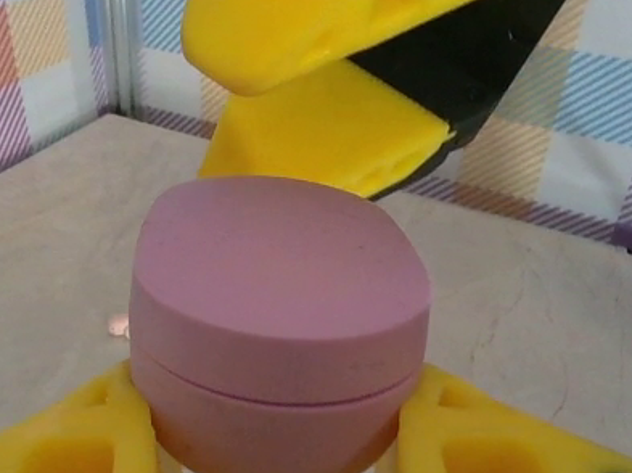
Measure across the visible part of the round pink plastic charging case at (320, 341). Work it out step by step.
Actual span ≈ 3.5 cm
Opposite edges: (131, 320), (423, 353)
Apparent span = √((423 - 131)² + (353 - 320)²) = 294 px
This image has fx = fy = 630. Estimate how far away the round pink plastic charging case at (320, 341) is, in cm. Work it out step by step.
Depth = focal length × actual span / apparent span = 630 × 3.5 / 294 = 7.5 cm
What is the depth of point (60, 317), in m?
0.50
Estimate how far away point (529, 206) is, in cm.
71.8
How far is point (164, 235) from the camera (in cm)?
8.2
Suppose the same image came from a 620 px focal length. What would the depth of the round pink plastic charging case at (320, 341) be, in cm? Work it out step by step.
Depth = focal length × actual span / apparent span = 620 × 3.5 / 294 = 7.4 cm
